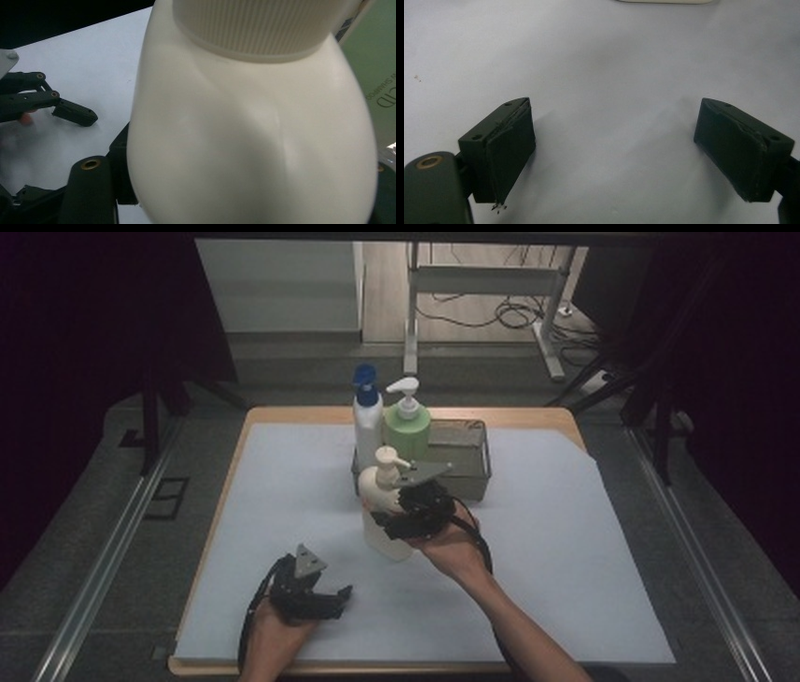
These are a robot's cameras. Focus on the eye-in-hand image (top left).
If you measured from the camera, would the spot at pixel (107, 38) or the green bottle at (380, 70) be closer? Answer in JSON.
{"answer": "green bottle at (380, 70)"}
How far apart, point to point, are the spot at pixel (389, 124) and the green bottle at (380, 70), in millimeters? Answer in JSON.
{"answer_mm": 40}
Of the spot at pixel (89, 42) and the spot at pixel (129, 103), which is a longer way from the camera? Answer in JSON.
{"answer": "spot at pixel (89, 42)"}
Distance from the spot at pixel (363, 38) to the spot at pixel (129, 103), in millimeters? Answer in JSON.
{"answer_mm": 234}
